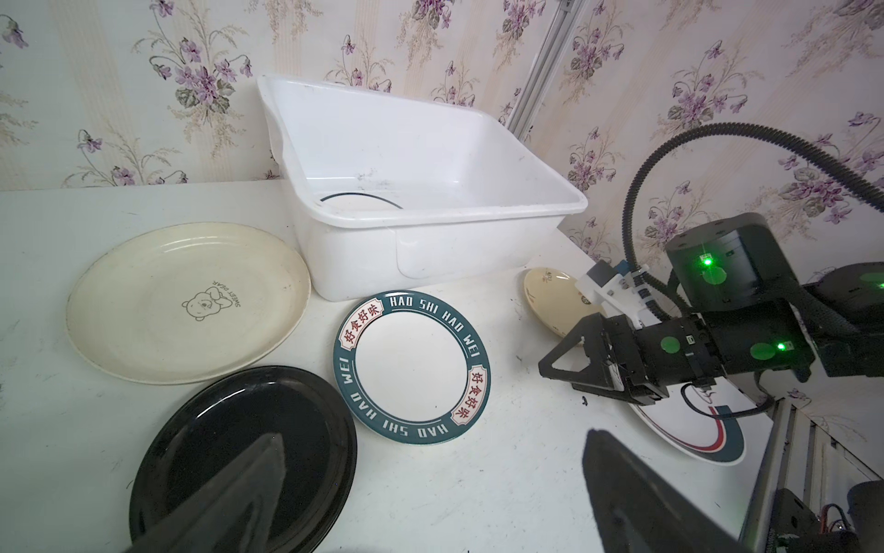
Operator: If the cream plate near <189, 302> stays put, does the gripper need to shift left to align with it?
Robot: yes
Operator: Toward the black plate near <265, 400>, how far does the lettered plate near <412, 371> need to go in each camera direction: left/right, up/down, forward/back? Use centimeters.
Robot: 12.7 centimetres to the left; 0.3 centimetres down; 7.2 centimetres back
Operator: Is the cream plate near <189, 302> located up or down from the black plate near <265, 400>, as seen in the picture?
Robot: up
